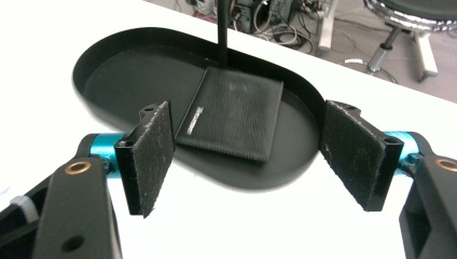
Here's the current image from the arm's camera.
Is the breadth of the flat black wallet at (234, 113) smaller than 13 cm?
yes

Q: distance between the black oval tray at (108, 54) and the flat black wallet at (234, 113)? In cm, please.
19.6 cm

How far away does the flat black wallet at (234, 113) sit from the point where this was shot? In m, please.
0.244 m

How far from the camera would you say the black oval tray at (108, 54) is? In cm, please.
30.9 cm

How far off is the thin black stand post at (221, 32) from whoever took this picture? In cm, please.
26.4 cm

